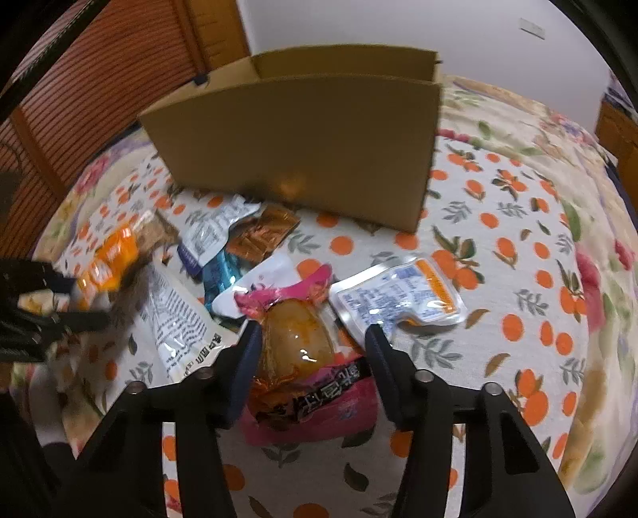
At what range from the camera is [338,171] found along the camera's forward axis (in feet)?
0.564

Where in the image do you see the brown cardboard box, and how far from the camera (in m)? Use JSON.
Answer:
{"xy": [295, 151], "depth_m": 0.171}

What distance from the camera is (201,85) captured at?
0.833 ft

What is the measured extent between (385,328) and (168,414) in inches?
4.92

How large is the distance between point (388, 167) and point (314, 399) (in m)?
0.148

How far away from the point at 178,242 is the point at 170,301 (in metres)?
0.087

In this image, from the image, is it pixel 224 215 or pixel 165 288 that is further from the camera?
pixel 224 215

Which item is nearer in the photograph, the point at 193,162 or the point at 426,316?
the point at 426,316

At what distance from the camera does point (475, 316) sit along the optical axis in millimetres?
144

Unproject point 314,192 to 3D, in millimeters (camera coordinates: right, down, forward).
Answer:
(1, -61, 202)

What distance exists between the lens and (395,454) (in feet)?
0.348

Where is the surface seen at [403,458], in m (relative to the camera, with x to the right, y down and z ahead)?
(0.054, 0.115, 0.103)

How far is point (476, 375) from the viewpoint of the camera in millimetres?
122

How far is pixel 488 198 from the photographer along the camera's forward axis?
0.205m

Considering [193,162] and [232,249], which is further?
[193,162]

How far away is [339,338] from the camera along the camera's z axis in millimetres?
155

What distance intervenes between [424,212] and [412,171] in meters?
0.073

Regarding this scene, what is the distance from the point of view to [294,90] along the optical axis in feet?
0.411
